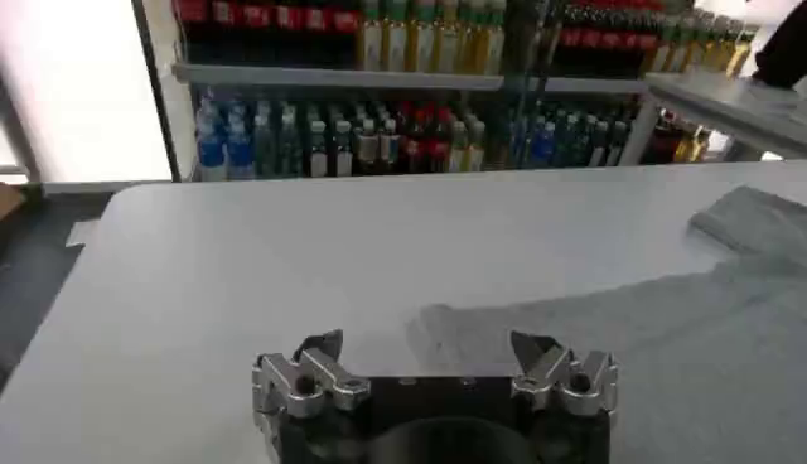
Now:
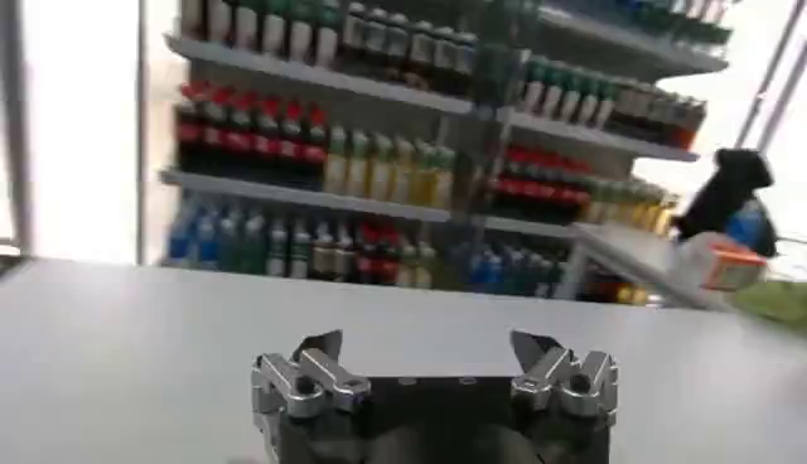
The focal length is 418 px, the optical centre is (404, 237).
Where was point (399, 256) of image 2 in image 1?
[449, 135]
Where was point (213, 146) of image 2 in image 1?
[227, 26]
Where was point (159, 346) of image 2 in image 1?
[331, 279]
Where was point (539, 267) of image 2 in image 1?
[596, 131]
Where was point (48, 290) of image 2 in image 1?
[160, 226]
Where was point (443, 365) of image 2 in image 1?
[644, 256]
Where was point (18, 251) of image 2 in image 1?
[26, 180]
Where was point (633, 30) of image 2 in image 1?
out of view
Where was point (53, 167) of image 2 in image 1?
[35, 77]
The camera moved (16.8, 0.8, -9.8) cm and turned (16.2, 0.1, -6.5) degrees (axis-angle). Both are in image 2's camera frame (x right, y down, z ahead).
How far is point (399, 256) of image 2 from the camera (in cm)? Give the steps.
Match in image 1: (449, 135)
Lens distortion: small
With the camera's turn undone = (449, 135) rotated by (-16.2, -0.1, 6.5) degrees = (451, 260)
Disparity in x = 451 − 399 = 52 px
Pixels from centre = 451 − 404 = 47 px
Depth = (focal length × move right − pixels from centre × move ahead) ÷ disparity = (418 × 16.8 − 47 × (-9.8)) ÷ 52 = (7022.4 − (-460.6)) ÷ 52 = 7483 ÷ 52 = 143.9 cm
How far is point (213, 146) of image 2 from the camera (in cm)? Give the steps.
Match in image 1: (227, 26)
Lens distortion: small
With the camera's turn undone = (227, 26) rotated by (-16.2, -0.1, 6.5) degrees = (260, 142)
Disparity in x = 260 − 213 = 47 px
Pixels from centre = 260 − 404 = -144 px
Depth = (focal length × move right − pixels from centre × move ahead) ÷ disparity = (418 × 16.8 − (-144) × (-9.8)) ÷ 47 = (7022.4 − 1411.2) ÷ 47 = 5611.2 ÷ 47 = 119.4 cm
